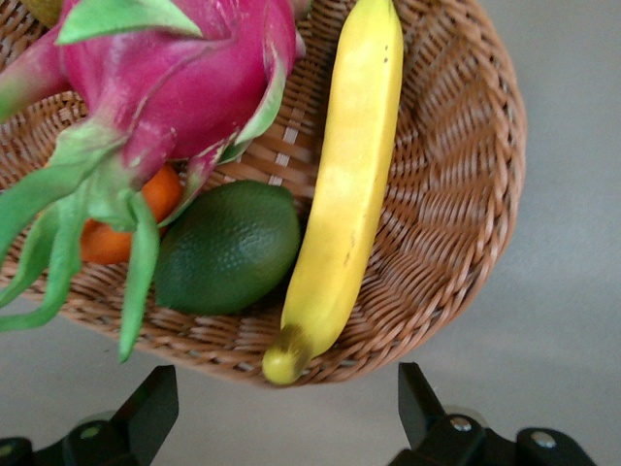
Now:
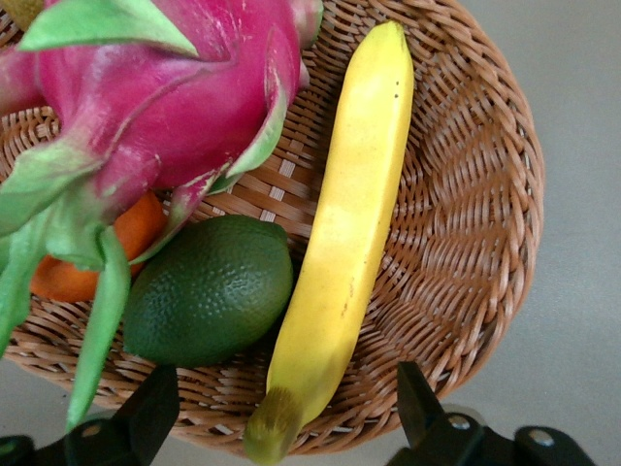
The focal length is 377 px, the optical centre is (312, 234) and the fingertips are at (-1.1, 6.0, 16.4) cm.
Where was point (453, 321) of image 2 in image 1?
[446, 265]
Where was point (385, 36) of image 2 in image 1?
[373, 2]
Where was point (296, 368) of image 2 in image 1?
[305, 309]
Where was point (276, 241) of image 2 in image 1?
[283, 201]
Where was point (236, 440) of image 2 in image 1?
[257, 374]
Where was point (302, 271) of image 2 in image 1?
[308, 227]
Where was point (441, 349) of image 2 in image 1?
[434, 290]
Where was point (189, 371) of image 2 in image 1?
[214, 320]
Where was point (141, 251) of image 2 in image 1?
[164, 216]
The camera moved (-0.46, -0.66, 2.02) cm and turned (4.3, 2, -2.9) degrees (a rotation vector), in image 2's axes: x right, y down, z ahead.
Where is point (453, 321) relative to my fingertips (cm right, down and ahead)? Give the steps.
In image 1: (446, 265)
Lens distortion: small
Without the rotation = (446, 265) rotated by (-4.3, -2, 2.9) degrees = (430, 300)
Shift in x = 430 - 453 = -23 px
Pixels from centre = 430 - 312 = 118 px
Depth = (focal length * move right - pixels from centre * move ahead) / shift = (377 * (-0.46) - 118 * 2.02) / (-23) = (-173.42 - 238.36) / (-23) = -411.78 / (-23) = 17.9 cm
Right of the camera = (x - centre x) * depth / focal length = (453 - 312) * 17.9 / 377 = 6.7 cm
Down from the camera = (y - centre y) * depth / focal length = (321 - 234) * 17.9 / 377 = 4.1 cm
From the fingertips = (right, down, depth) - fingertips = (6.7, 4.1, 17.9) - (-1.1, 6.0, 16.4) = (7.8, -1.9, 1.5) cm
Between the fingers? no
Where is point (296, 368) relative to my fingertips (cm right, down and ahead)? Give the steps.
In image 1: (305, 309)
Lens distortion: small
Without the rotation = (305, 309) rotated by (-4.3, -2, 2.9) degrees = (287, 338)
Shift in y = 338 - 368 = -30 px
Pixels from centre = 338 - 234 = 104 px
Depth = (focal length * move down - pixels from centre * move ahead) / shift = (377 * (-0.66) - 104 * 2.02) / (-30) = (-248.82 - 210.08) / (-30) = -458.9 / (-30) = 15.3 cm
Right of the camera = (x - centre x) * depth / focal length = (296 - 312) * 15.3 / 377 = -0.6 cm
Down from the camera = (y - centre y) * depth / focal length = (368 - 234) * 15.3 / 377 = 5.4 cm
From the fingertips = (right, down, depth) - fingertips = (-0.6, 5.4, 15.3) - (-1.1, 6.0, 16.4) = (0.5, -0.6, -1.1) cm
Between the fingers? yes
